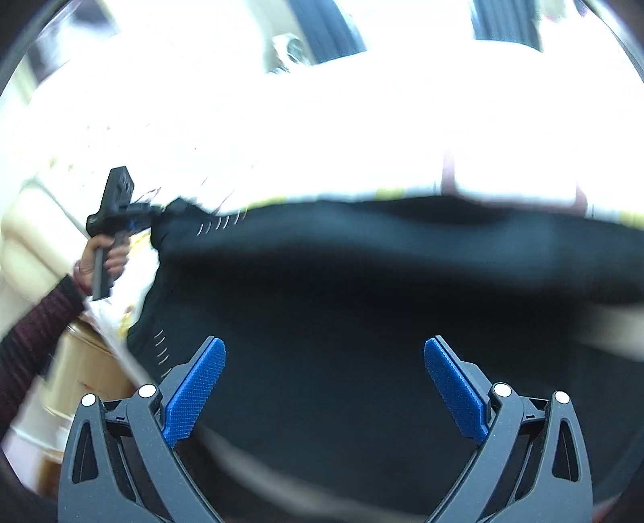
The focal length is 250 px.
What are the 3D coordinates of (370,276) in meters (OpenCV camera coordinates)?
(0.034, 0.004, 0.182)

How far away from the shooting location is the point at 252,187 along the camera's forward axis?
371 millimetres

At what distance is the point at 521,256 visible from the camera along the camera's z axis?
0.467 ft

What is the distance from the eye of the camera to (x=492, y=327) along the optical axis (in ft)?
0.479

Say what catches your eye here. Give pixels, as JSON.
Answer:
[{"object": "dark red sleeve", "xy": [31, 334]}]

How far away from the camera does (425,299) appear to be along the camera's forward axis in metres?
0.166

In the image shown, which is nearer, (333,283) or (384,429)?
(384,429)

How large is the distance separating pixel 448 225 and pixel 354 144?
0.746 feet

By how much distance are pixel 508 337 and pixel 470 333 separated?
3.1cm

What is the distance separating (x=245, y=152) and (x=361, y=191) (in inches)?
14.71

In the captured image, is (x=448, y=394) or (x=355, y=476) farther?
(x=355, y=476)

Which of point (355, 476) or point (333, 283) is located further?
point (333, 283)

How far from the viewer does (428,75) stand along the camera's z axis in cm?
48.7

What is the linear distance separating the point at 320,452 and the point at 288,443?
24mm

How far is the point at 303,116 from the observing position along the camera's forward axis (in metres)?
0.520

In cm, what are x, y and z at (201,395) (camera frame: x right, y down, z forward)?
(-5.0, 5.0, 8.2)

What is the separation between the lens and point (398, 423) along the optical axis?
0.444ft

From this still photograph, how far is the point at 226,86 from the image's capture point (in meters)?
1.169
